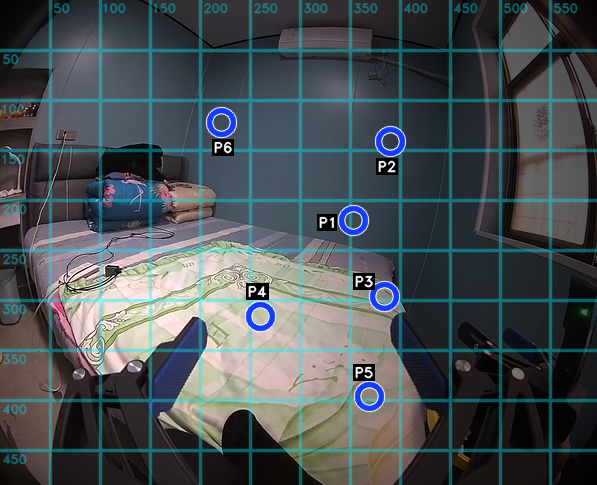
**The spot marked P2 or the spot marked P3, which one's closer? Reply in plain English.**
Of the spot marked P2 and the spot marked P3, the one nearer the lens is the spot marked P3.

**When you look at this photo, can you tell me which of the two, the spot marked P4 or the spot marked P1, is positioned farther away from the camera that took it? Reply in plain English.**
Ranking the spot marked P4 and the spot marked P1 by depth, the farther comes out as the spot marked P1.

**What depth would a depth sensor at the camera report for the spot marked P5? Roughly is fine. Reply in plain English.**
The z-distance from the camera to the spot marked P5 is 35 centimeters.

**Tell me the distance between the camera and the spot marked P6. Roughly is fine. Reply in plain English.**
In this image, the depth of the spot marked P6 is roughly 206 centimeters.

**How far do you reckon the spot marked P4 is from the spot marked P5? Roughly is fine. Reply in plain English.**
A string stretched from the spot marked P4 to the spot marked P5 would measure 36 centimeters.

